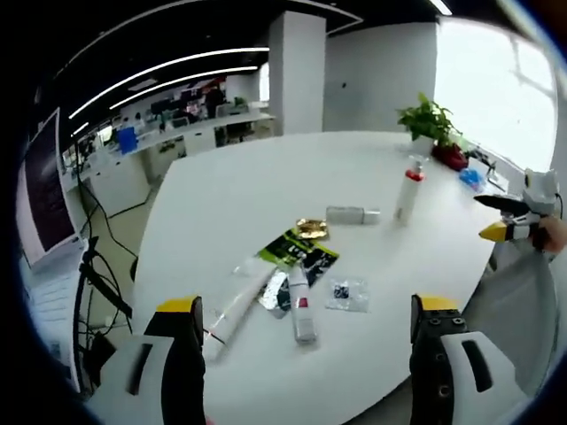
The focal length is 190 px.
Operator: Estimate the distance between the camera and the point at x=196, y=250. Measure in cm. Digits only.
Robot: 33.6
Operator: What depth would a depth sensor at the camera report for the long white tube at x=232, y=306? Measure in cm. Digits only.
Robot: 22.3
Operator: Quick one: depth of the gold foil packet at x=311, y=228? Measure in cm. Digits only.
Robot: 38.8
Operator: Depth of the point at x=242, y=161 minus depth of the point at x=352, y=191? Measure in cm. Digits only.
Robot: 21.2
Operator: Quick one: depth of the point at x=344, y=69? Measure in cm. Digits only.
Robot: 244.2
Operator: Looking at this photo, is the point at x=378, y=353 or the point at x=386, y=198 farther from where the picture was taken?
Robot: point at x=386, y=198
